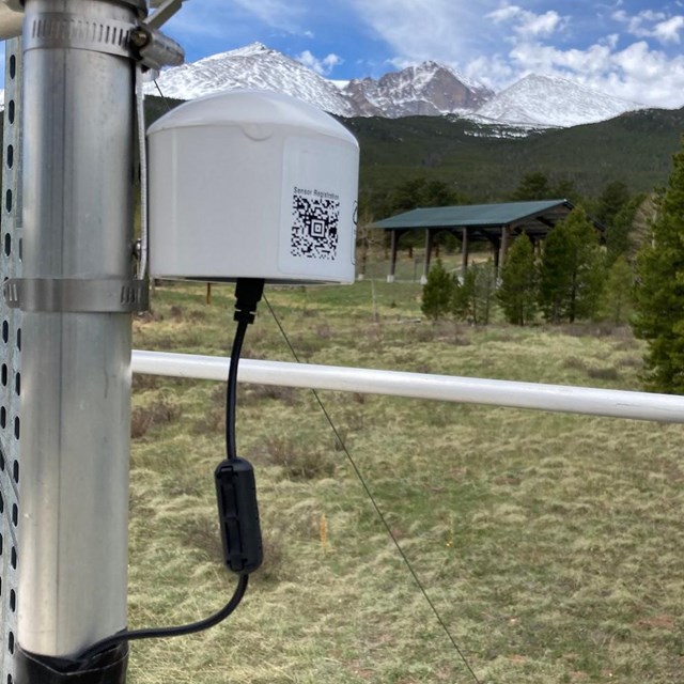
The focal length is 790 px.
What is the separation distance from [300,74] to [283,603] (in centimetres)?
124

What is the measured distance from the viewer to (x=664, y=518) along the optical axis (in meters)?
1.21

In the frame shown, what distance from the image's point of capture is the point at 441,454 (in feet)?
4.66

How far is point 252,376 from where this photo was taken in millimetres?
1101

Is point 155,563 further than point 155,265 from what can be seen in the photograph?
Yes

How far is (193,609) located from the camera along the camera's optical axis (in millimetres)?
1238

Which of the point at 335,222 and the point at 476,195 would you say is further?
the point at 476,195

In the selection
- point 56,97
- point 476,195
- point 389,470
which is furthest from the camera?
point 476,195

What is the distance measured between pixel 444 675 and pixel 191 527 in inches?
19.6

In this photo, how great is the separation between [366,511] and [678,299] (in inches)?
430

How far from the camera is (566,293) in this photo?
645 inches

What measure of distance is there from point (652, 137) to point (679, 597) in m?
38.2

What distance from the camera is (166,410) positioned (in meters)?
1.87

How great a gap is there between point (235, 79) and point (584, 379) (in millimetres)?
4841

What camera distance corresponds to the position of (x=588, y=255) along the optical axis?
1667cm

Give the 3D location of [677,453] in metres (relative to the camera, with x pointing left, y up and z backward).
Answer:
(-0.56, -0.19, -1.32)

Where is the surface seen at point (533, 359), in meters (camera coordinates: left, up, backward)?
(-1.81, -0.17, -7.48)

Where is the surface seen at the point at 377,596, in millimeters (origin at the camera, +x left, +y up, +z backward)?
(-55, -392, -1218)

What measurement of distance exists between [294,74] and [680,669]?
1436mm

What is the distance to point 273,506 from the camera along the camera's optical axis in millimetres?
1378

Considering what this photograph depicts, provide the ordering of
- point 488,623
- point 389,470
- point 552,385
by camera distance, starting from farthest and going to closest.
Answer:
point 389,470, point 488,623, point 552,385

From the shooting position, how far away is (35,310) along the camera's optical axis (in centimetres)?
54

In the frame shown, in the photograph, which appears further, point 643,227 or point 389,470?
point 643,227
